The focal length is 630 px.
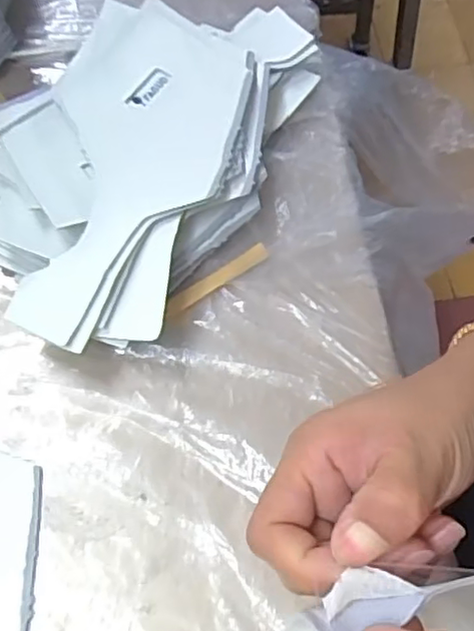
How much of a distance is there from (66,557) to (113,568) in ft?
0.080

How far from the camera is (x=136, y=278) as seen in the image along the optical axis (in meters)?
0.349

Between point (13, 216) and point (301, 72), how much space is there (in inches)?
8.29

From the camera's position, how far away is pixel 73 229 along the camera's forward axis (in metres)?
0.356

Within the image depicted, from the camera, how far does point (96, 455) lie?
1.080ft

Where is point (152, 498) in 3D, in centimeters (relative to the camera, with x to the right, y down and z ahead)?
(-4.3, 9.7, 31.7)

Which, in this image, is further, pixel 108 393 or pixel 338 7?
pixel 338 7

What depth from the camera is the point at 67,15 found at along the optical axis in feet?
1.564

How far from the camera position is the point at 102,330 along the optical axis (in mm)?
340

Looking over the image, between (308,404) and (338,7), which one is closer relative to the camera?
(308,404)

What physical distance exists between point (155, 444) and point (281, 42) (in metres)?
0.275

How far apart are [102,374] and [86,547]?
0.310ft

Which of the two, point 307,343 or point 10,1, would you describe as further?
point 10,1

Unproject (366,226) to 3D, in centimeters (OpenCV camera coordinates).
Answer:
(8.1, -5.2, 39.9)

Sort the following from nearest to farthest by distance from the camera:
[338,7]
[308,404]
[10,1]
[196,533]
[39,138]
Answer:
[196,533] → [308,404] → [39,138] → [10,1] → [338,7]

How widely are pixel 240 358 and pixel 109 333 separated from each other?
7.2cm

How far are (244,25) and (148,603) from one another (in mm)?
372

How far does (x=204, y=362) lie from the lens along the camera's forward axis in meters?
0.353

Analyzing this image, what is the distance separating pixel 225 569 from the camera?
300 mm

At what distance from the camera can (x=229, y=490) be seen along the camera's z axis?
320 millimetres

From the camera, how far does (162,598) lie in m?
0.296

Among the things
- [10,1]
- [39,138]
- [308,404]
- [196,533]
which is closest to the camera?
[196,533]

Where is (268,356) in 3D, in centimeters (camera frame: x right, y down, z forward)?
(1.8, 2.6, 35.5)
